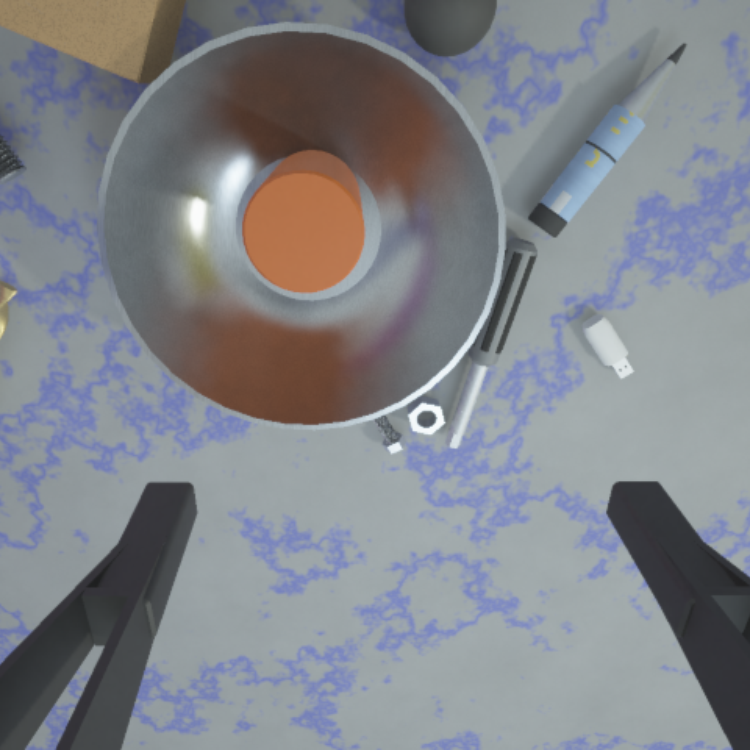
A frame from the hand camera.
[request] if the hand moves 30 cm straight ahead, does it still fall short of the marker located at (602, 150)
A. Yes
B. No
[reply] B.
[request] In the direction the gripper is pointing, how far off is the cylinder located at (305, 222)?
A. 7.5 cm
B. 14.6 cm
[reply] B.
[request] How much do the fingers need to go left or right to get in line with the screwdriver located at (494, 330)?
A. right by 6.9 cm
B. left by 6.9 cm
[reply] A.
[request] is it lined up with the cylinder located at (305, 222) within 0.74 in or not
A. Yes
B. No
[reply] B.
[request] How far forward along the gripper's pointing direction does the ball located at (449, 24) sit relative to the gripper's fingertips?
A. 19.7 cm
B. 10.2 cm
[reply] A.
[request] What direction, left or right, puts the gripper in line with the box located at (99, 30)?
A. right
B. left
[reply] B.
